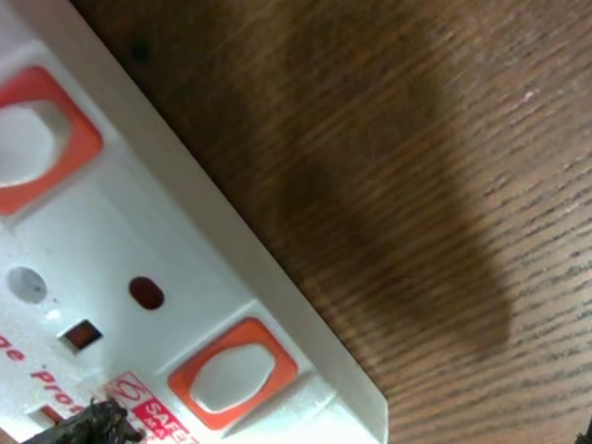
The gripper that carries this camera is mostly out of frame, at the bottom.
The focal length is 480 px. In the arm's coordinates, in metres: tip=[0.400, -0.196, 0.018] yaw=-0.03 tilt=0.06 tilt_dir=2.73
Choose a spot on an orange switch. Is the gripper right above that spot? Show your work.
Orange switch: at (24, 139)
Where the gripper would land: (360, 400)
Offset right in the picture: about -0.053 m
Offset up in the picture: about 0.057 m
Picture right, in the arm's axes = (cos(yaw), sin(yaw)) = (cos(-0.03), sin(-0.03)) = (1.000, -0.030)
Picture up, in the arm's axes = (-sin(yaw), cos(yaw)) = (0.030, 1.000)
Move = offset right * picture right + offset up * picture up = -0.053 * (1.000, -0.030) + 0.057 * (0.030, 1.000) = (-0.051, 0.059) m
Goal = tip + move = (0.400, -0.196) + (-0.051, 0.059) = (0.349, -0.137) m
Length of the move = sqrt((-0.051)^2 + 0.059^2) = 0.078 m
Lined up (within 0.02 m)? 0.078 >= 0.02, so no
